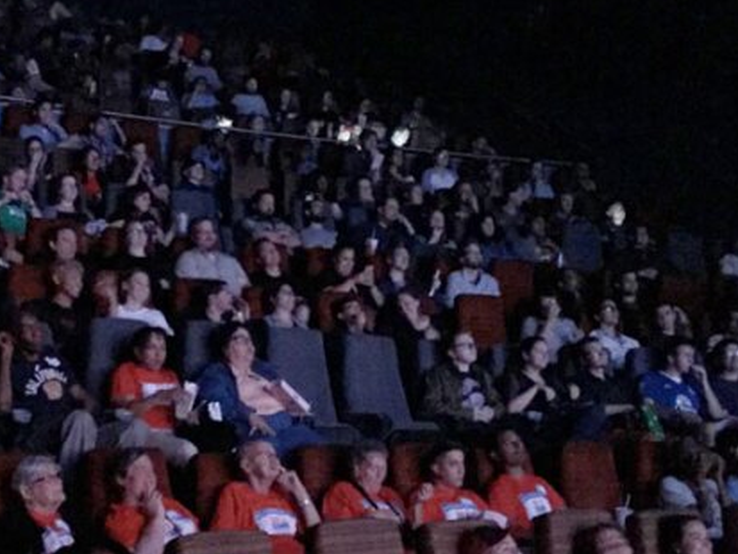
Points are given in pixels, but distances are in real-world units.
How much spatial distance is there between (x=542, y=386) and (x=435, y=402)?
1.94 ft

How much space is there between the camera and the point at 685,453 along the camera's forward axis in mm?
3849

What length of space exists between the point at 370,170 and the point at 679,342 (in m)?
2.39

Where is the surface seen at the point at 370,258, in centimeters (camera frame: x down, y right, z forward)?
(-8, 0, 487)

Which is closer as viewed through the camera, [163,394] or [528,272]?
[163,394]

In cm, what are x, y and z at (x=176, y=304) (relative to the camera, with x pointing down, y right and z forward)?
(10, -73, 395)

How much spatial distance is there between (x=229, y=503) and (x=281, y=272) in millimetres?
2164

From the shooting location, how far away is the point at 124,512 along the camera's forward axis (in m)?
2.39

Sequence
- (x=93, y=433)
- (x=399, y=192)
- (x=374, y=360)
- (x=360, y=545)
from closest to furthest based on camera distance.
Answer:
1. (x=360, y=545)
2. (x=93, y=433)
3. (x=374, y=360)
4. (x=399, y=192)

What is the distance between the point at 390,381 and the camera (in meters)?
4.05

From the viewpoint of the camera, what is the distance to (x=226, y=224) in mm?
5557

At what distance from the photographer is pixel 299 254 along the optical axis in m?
5.02

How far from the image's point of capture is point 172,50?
7590mm

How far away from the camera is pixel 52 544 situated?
2.20m

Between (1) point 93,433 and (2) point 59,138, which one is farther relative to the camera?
(2) point 59,138

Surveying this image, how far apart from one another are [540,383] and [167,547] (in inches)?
103

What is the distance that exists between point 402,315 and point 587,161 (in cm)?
408

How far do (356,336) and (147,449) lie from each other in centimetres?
151

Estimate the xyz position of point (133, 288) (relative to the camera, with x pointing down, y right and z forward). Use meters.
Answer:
(0.04, -0.81, 3.55)

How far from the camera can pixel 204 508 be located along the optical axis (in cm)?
269

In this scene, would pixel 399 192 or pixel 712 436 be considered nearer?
pixel 712 436

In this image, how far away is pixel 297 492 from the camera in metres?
2.79

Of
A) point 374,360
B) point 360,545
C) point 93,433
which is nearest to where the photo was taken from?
point 360,545
